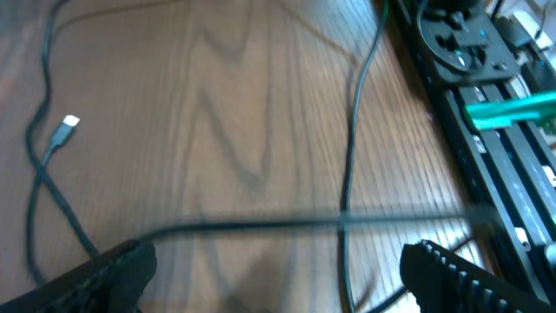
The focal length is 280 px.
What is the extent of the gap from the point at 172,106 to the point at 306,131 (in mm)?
124

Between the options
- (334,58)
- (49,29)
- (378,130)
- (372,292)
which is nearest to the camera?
(372,292)

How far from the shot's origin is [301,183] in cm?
22.1

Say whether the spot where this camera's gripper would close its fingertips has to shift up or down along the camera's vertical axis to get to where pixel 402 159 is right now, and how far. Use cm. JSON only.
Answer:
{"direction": "up", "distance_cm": 3.2}

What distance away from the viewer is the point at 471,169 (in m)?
0.21

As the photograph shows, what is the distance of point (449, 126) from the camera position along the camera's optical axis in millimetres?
230

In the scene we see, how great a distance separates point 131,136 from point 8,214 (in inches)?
4.10

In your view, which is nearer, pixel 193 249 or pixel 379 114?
pixel 193 249

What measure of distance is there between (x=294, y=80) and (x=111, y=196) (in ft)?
0.61

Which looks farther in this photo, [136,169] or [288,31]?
[288,31]

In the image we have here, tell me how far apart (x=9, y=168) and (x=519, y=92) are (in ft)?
1.41

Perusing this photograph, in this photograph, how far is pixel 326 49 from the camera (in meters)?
0.28

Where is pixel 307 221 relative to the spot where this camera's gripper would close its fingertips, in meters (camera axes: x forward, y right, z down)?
(0.112, 0.021, 0.013)

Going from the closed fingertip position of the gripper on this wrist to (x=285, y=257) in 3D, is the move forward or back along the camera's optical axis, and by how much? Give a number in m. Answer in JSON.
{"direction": "forward", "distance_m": 0.101}

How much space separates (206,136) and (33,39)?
0.23 meters

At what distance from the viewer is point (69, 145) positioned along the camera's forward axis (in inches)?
9.43

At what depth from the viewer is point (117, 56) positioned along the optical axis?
0.937 feet

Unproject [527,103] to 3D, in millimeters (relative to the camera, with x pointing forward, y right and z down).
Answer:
(208, 185, -40)

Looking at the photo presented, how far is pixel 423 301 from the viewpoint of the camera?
0.278ft

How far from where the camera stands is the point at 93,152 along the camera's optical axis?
23.6 cm

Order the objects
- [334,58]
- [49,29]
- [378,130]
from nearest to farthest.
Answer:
[378,130] < [334,58] < [49,29]

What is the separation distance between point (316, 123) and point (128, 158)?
0.16 m

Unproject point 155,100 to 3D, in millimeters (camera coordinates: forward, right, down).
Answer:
(260, -115, -52)

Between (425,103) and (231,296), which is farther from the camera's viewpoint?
(425,103)

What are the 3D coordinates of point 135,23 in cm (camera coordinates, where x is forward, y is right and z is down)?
(30.9, -15.9, -14.8)

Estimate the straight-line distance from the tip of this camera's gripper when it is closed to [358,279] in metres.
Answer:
0.12

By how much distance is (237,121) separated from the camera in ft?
0.81
